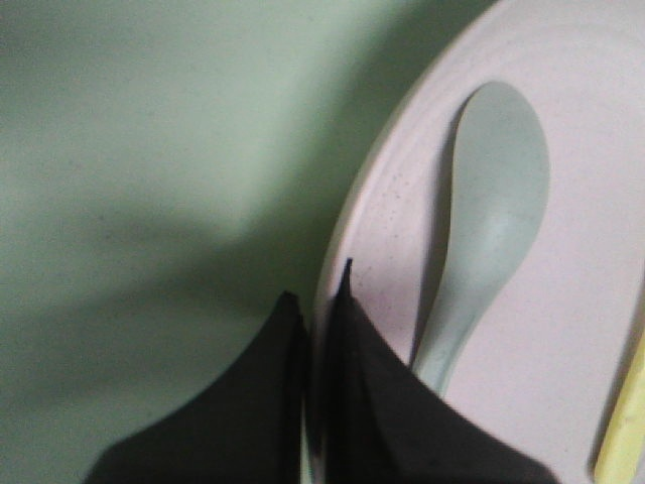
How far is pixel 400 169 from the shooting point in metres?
0.14

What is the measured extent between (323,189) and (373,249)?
2.3 centimetres

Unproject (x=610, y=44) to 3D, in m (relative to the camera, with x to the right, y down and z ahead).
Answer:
(0.095, -0.058, 0.165)

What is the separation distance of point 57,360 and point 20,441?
1.8 cm

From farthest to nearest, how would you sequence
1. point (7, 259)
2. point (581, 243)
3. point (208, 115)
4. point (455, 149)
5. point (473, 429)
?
point (581, 243)
point (455, 149)
point (208, 115)
point (7, 259)
point (473, 429)

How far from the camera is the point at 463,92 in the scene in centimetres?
14.3

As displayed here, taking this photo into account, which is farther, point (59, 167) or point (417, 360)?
point (417, 360)

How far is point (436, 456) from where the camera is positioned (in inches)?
2.39

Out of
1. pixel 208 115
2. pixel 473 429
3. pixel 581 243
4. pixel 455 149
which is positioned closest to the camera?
pixel 473 429

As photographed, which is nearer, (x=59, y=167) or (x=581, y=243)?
(x=59, y=167)

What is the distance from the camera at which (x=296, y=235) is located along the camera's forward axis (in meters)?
0.14

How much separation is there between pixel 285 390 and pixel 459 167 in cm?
9.3

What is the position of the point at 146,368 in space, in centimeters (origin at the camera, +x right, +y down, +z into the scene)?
(-4.2, 3.5, 11.8)

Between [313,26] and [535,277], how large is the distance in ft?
0.38

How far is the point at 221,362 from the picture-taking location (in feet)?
0.42

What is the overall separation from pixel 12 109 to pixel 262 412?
0.270ft

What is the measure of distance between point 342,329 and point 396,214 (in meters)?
0.05

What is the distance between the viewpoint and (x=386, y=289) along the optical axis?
0.15 m

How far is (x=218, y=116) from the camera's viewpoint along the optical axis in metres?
0.13

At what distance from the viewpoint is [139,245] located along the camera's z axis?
117 mm

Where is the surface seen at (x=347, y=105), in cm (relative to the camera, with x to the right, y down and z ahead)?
(0.7, -3.4, 14.6)

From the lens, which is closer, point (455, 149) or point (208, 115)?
point (208, 115)

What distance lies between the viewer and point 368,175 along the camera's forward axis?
4.86 inches
